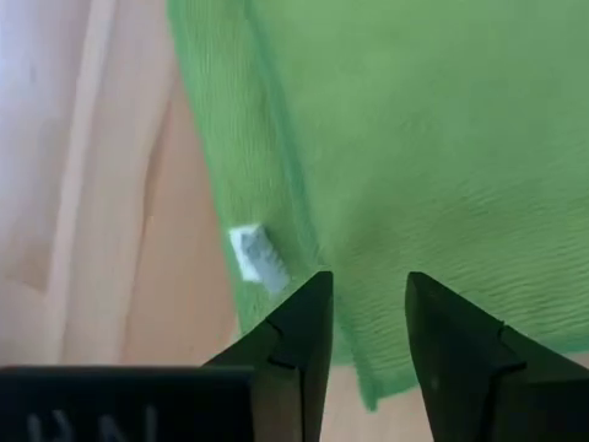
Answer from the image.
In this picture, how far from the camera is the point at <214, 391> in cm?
3.5 centimeters.
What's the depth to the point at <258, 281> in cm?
15.0 centimeters.
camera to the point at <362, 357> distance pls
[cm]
13.5 centimeters.
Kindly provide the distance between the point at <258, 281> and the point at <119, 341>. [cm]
7.4 centimeters.
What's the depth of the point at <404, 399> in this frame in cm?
13.2 centimeters.
